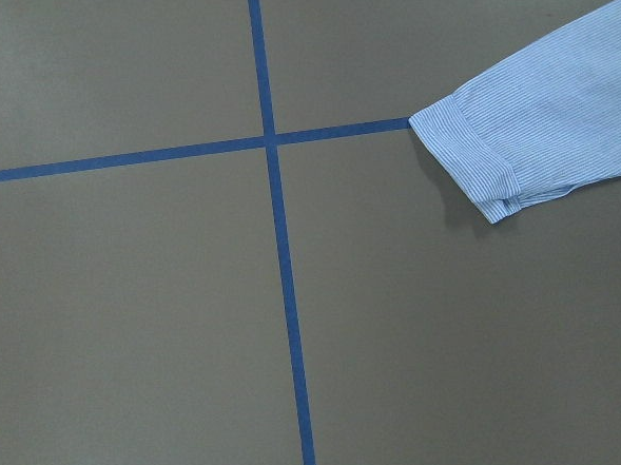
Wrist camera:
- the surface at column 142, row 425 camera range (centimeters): 40.7
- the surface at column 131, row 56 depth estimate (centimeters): 43.2
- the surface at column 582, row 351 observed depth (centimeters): 40.8
